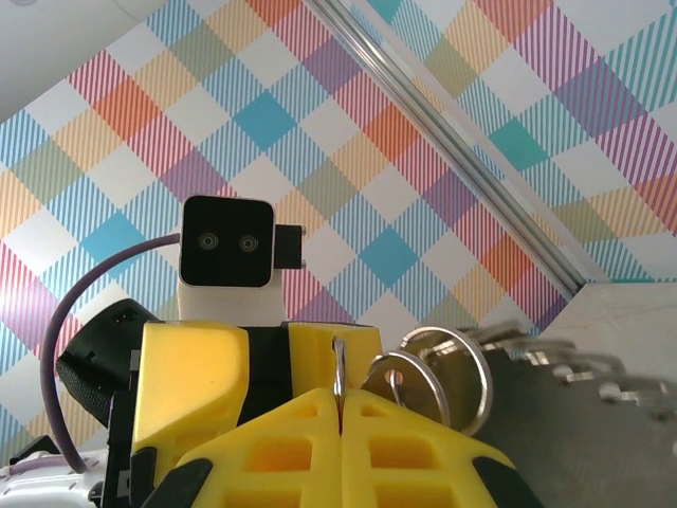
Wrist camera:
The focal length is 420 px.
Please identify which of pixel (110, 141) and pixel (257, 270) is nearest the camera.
Pixel (257, 270).
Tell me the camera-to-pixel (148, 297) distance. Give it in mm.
727mm.
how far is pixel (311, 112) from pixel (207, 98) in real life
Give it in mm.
195mm.
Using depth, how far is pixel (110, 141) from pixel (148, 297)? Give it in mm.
289mm.
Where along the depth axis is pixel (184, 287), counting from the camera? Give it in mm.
186mm.
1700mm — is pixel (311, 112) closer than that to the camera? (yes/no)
Yes.
